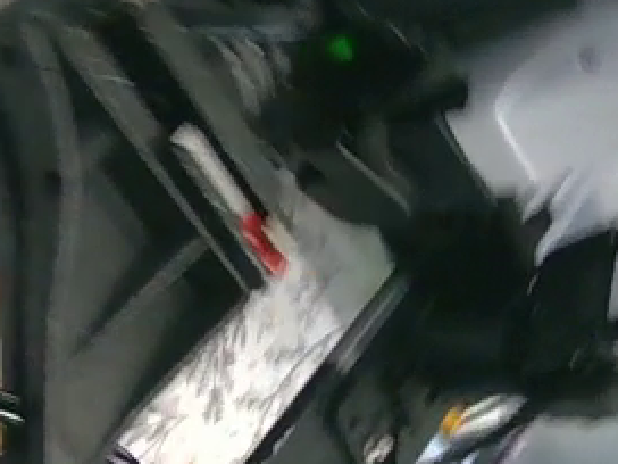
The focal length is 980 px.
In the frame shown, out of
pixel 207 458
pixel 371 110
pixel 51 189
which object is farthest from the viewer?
pixel 207 458

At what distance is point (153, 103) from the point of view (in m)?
0.263

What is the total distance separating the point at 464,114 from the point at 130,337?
14.3 cm

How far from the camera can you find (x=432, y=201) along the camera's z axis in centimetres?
37.6

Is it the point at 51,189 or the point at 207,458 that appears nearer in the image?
the point at 51,189

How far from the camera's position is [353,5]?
316 millimetres

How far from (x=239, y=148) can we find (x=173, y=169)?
2.0 cm

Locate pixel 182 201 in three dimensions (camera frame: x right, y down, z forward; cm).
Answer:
(-3.4, -0.8, 26.2)

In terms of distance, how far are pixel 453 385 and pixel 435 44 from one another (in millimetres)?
293

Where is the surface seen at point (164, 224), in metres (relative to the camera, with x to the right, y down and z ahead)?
(-0.039, -0.002, 0.264)

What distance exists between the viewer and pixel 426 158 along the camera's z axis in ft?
1.170

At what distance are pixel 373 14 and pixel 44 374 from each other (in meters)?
0.154

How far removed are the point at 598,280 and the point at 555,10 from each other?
22.8 centimetres

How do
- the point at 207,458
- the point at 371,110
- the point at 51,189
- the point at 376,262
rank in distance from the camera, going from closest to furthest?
1. the point at 51,189
2. the point at 371,110
3. the point at 207,458
4. the point at 376,262

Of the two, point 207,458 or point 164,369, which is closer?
point 164,369

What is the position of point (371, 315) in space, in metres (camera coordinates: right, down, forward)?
(0.033, 0.048, 0.580)

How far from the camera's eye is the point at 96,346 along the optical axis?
24.8cm

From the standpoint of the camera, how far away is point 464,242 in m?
0.590

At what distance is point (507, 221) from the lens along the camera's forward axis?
57.5 cm

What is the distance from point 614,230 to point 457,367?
11.1 centimetres

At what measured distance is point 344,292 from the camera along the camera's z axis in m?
0.567

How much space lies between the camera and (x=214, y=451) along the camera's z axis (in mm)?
471
